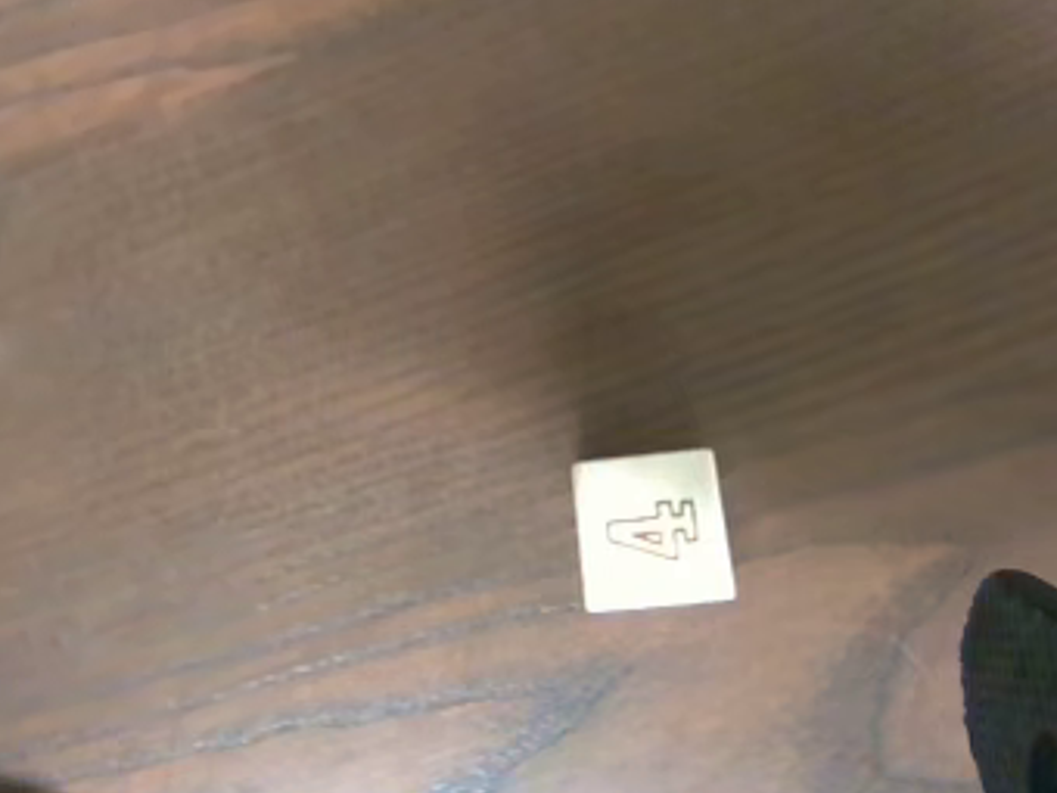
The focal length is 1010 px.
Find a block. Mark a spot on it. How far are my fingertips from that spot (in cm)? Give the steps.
Where the fingertips would meet: pixel (454, 658), depth ≈ 9.5 cm
Block: pixel (648, 496), depth ≈ 20.6 cm
Forward = object depth − fingertip depth = 20.6 − 9.5 = 11.1 cm
Right of the fingertips ≈ 3.9 cm
Down from the fingertips ≈ 0.8 cm
Distance = √(forward² + right² + down²) = √(11.1² + 3.9² + 0.8²) = 11.8 cm
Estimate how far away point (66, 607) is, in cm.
25.0
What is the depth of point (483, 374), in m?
0.251
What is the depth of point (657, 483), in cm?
20.6
